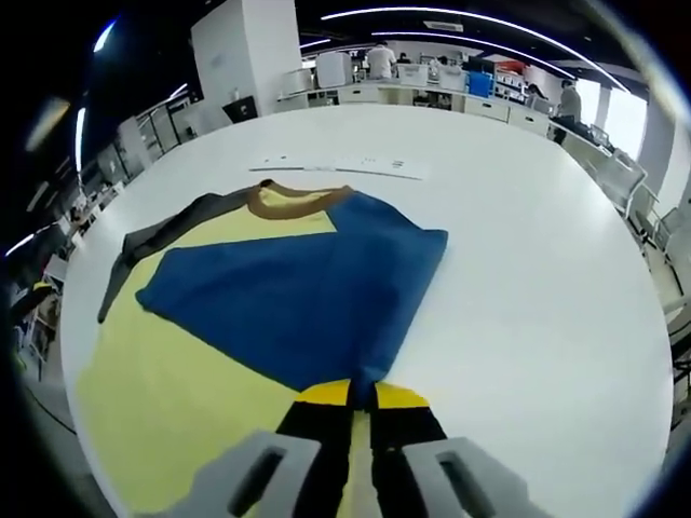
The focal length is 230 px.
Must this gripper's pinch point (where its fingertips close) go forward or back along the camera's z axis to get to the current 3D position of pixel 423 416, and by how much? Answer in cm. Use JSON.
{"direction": "back", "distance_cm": 5.4}

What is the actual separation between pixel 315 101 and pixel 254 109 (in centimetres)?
104.9

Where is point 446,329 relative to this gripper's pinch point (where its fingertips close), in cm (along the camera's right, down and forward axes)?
(4.6, -2.0, 1.0)

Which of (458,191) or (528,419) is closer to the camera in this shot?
(528,419)

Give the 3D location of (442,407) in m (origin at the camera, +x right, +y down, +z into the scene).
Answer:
(0.048, 0.074, 0.107)

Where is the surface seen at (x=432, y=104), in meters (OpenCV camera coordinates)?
(1.413, -3.262, 3.227)

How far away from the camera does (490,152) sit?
0.330 metres

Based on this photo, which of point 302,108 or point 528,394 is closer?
point 528,394

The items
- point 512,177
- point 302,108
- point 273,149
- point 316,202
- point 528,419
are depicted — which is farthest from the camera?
point 302,108

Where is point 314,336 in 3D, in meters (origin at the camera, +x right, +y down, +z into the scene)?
(-0.027, 0.038, 0.137)

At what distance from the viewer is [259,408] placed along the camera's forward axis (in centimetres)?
11.3

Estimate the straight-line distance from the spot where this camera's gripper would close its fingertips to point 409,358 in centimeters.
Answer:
2.1

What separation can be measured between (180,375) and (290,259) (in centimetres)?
13.4

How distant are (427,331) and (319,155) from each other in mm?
332

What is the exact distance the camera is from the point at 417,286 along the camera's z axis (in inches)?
5.83

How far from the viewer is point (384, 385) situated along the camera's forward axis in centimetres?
10.1

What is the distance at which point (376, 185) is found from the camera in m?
0.257

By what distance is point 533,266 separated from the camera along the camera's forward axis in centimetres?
16.1

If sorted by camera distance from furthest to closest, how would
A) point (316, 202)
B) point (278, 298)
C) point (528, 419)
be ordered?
point (316, 202) → point (278, 298) → point (528, 419)

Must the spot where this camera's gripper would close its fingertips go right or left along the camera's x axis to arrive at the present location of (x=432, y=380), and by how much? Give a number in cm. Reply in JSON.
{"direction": "right", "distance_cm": 3.2}

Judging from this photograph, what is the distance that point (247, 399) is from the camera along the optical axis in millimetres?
116

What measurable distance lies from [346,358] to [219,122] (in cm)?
332.5

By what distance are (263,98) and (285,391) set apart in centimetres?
286.9

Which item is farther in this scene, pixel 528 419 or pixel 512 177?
pixel 512 177

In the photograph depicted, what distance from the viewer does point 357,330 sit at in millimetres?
135

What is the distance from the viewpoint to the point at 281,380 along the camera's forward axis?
123mm

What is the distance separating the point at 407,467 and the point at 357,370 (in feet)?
0.240
